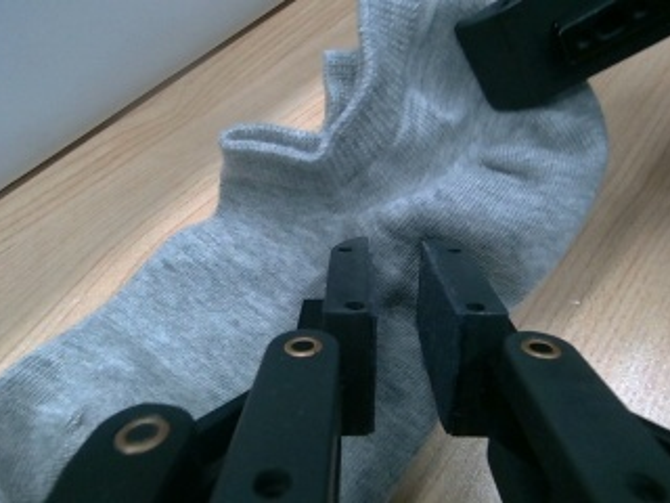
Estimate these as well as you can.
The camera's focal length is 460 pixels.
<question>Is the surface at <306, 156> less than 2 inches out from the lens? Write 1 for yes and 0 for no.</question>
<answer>0</answer>
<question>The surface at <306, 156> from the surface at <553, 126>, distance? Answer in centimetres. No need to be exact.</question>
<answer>about 5 centimetres</answer>
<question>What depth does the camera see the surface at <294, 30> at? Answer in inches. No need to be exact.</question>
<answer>about 7 inches</answer>
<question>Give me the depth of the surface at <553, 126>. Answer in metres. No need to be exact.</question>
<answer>about 0.09 metres</answer>
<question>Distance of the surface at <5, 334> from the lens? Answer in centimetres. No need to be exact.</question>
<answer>about 11 centimetres</answer>
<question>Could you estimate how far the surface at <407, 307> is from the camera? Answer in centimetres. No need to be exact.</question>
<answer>about 10 centimetres</answer>
